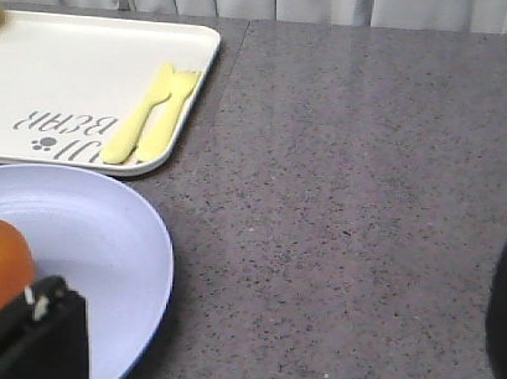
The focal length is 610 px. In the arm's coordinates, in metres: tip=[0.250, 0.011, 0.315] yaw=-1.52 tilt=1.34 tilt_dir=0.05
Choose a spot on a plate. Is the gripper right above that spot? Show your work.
Plate: pixel (93, 233)
Going straight down, the gripper lands: below the picture
Offset right in the picture ≈ -0.127 m
Offset up in the picture ≈ 0.237 m
Picture right, in the arm's axes = (cos(yaw), sin(yaw)) = (cos(-1.52), sin(-1.52)) = (0.051, -0.999)
Picture up, in the arm's axes = (-sin(yaw), cos(yaw)) = (0.999, 0.051)
Move = offset right * picture right + offset up * picture up = -0.127 * (0.051, -0.999) + 0.237 * (0.999, 0.051) = (0.230, 0.139) m
Target = tip + move = (0.250, 0.011) + (0.230, 0.139) = (0.480, 0.150) m
Distance to move = sqrt(0.230^2 + 0.139^2) = 0.269 m
Lined up (within 0.02 m)? 0.269 >= 0.02, so no
